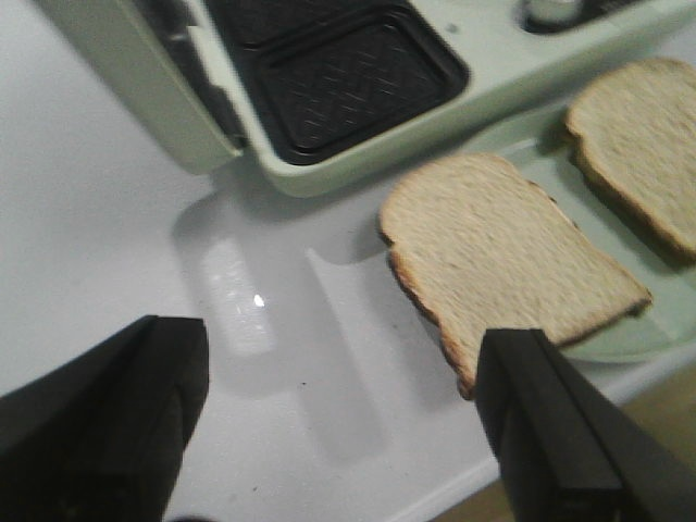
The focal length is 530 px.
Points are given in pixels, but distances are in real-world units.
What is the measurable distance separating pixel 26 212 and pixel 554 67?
1.352ft

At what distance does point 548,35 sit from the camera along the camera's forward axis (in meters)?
0.355

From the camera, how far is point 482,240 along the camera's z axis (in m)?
0.313

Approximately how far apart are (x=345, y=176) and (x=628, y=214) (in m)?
0.176

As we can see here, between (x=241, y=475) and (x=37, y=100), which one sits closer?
(x=241, y=475)

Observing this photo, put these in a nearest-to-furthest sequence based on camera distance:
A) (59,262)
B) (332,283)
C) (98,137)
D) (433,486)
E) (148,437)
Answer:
(148,437) < (433,486) < (332,283) < (59,262) < (98,137)

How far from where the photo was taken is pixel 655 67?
35.4cm

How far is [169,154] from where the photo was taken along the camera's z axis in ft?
0.909

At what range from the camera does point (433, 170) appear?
0.336 m

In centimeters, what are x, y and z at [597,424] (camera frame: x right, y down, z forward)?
(3.7, 2.8, 7.9)

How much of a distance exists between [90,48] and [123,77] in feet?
0.060

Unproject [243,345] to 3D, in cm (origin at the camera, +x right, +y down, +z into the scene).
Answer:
(-6.7, 6.8, 33.7)

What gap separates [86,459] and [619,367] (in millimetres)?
291

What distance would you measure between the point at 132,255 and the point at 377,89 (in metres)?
0.212

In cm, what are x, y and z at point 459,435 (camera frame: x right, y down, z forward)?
(6.0, 10.7, 28.9)

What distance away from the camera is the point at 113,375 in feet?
0.285

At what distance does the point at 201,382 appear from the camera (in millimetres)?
105

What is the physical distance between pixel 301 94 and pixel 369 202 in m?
0.089

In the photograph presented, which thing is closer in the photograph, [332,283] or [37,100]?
[332,283]

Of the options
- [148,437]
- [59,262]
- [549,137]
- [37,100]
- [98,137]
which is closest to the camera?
[148,437]

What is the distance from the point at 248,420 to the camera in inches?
12.29

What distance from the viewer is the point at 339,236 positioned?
0.369 m

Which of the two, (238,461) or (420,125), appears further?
(420,125)
